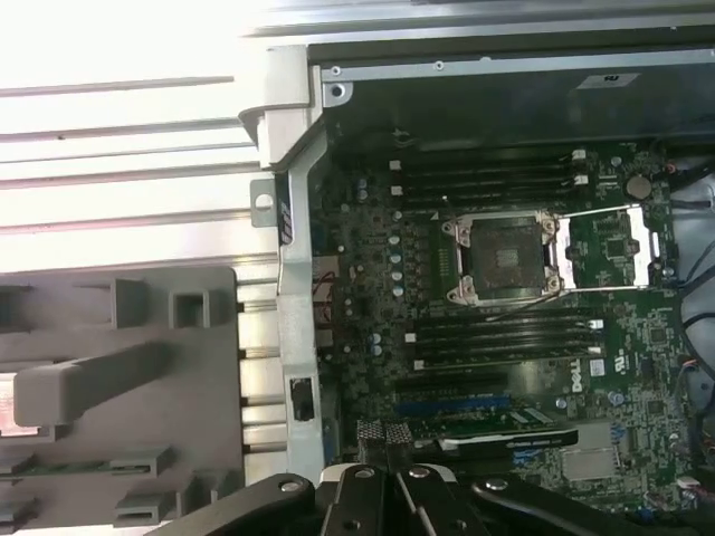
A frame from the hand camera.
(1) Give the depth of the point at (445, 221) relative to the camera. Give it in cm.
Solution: Around 36.1 cm.
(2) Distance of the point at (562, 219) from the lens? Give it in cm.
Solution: Around 35.4 cm.
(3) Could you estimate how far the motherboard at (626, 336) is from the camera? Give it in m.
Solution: Around 0.362 m.
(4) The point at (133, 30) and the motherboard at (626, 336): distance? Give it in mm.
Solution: Around 497 mm.
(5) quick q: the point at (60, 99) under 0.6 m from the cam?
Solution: Yep.
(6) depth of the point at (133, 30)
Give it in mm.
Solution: Around 383 mm.
